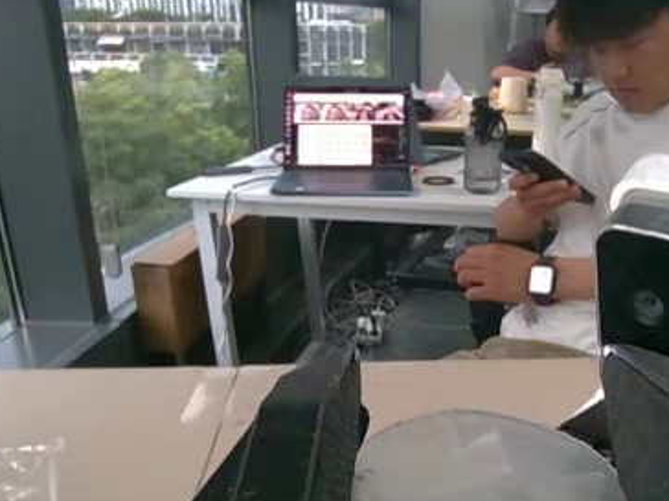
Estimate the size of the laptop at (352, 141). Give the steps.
True size: about 26.0 cm
Edges: (285, 141), (410, 141)
Apparent size = 410 - 285 = 125 px
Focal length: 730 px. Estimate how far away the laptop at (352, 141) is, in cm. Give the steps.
Distance = focal length * true size / apparent size = 730 * 26.0 / 125 = 151.8 cm
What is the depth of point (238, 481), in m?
0.070
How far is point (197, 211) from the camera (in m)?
1.379
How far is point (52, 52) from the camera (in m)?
1.190
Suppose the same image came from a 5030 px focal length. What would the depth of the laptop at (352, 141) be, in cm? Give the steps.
Distance = focal length * true size / apparent size = 5030 * 26.0 / 125 = 1046.2 cm
